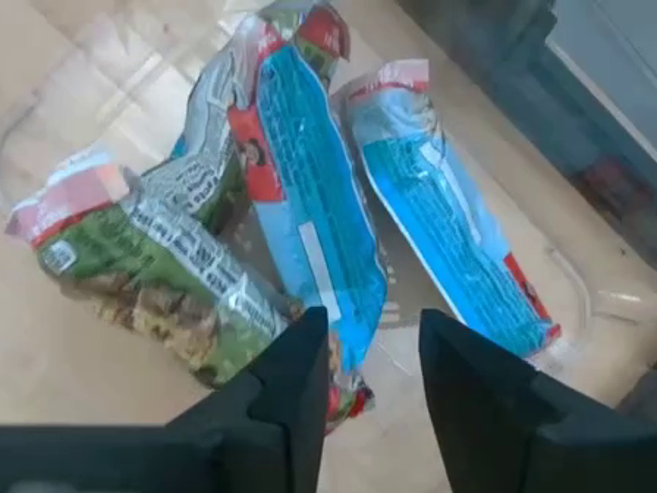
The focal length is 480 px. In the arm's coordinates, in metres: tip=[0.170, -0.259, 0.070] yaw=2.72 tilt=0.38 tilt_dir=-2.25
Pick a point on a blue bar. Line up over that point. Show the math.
Blue bar: pixel (305, 220)
Spot straight below the gripper: (343, 317)
Gap right in the picture ≈ -0.013 m
Gap up in the picture ≈ 0.031 m
Picture right, in the arm's axes = (cos(yaw), sin(yaw)) = (cos(2.72), sin(2.72)) = (-0.912, 0.409)
Picture up, in the arm's axes = (-sin(yaw), cos(yaw)) = (-0.409, -0.912)
Move = gap right × picture right + gap up × picture up = -0.013 × (-0.912, 0.409) + 0.031 × (-0.409, -0.912) = (-0.001, -0.034) m
Target = tip + move = (0.170, -0.259) + (-0.001, -0.034) = (0.169, -0.293) m
Length of the move = √((-0.001)² + (-0.034)²) = 0.034 m
Already lined up (within 0.02 m)? 0.034 ≥ 0.02, so no
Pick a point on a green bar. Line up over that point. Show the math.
Green bar: pixel (145, 251)
Spot straight below the gripper: (343, 317)
Gap right in the picture ≈ -0.060 m
Gap up in the picture ≈ 0.021 m
Picture right, in the arm's axes = (cos(yaw), sin(yaw)) = (cos(2.72), sin(2.72)) = (-0.912, 0.409)
Picture up, in the arm's axes = (-sin(yaw), cos(yaw)) = (-0.409, -0.912)
Move = gap right × picture right + gap up × picture up = -0.060 × (-0.912, 0.409) + 0.021 × (-0.409, -0.912) = (0.046, -0.044) m
Target = tip + move = (0.170, -0.259) + (0.046, -0.044) = (0.216, -0.303) m
Length of the move = √(0.046² + (-0.044)²) = 0.064 m
Already lined up (within 0.02 m)? 0.064 ≥ 0.02, so no
